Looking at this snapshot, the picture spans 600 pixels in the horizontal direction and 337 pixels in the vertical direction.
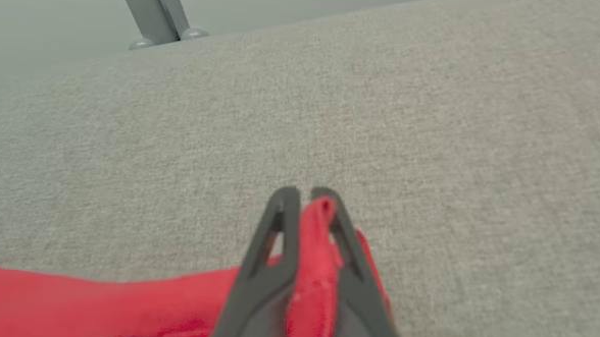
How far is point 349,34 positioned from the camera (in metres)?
0.299

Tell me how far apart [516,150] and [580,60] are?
7.2cm

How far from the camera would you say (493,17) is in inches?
10.92

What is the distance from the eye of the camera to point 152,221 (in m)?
0.196

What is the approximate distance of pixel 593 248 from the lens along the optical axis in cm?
15.0

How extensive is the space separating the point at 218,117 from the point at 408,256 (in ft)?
0.410

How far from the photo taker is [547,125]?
19.5 centimetres

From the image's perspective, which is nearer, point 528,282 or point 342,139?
point 528,282

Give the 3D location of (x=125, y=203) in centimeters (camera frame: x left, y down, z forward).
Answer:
(7.3, 1.4, 20.7)

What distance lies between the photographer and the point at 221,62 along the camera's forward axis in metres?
0.301

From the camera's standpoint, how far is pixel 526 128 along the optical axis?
0.643 ft

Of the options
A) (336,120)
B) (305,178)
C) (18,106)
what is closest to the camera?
(305,178)

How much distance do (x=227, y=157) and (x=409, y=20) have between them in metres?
0.154

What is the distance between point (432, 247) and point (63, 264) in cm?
13.5

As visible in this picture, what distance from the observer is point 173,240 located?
18.6 centimetres

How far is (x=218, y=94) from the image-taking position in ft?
0.870

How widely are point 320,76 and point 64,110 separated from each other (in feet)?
0.485

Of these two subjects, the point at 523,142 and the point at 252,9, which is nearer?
the point at 523,142

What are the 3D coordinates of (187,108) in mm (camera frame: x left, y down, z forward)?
(58, -31, 258)

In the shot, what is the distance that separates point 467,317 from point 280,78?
0.537 ft

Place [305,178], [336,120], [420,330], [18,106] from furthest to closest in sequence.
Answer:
1. [18,106]
2. [336,120]
3. [305,178]
4. [420,330]

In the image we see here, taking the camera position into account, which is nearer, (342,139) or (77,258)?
(77,258)

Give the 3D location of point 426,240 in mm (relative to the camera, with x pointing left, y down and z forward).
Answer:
(-42, 24, 164)
